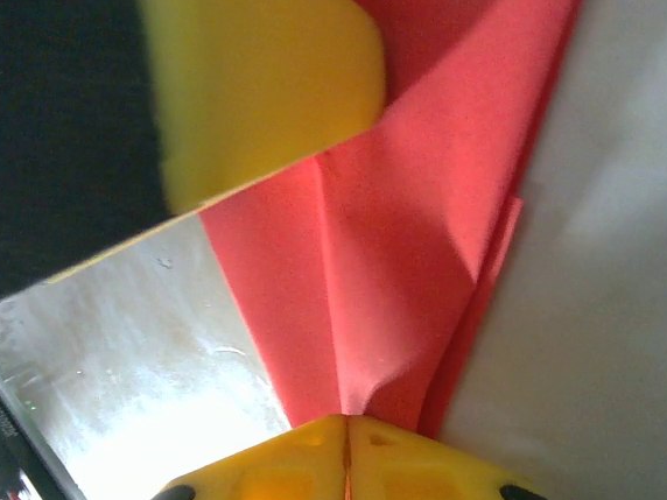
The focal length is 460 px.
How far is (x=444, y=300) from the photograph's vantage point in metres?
0.074

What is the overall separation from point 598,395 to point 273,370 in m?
0.070

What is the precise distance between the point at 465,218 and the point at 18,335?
27.1 cm

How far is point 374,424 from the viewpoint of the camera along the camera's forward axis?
0.270 ft

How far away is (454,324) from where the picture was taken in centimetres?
7.5

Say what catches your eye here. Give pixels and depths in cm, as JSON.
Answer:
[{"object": "paper", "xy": [405, 248], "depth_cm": 7.7}]

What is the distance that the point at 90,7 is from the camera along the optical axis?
43 mm

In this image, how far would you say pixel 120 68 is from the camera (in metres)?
0.045

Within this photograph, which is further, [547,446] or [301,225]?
[301,225]

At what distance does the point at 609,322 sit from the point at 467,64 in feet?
0.134

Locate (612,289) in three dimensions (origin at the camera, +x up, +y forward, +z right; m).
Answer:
(-0.005, 0.060, 0.037)

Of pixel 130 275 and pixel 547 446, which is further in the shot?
pixel 130 275

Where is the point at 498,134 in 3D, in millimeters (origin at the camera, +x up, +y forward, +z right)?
(16, 64, 23)

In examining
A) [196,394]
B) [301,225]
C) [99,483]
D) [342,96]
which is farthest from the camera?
[99,483]

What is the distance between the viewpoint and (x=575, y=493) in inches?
2.72

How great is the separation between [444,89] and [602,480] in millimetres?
63

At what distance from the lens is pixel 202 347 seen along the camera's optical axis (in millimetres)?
131

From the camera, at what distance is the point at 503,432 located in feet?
0.246
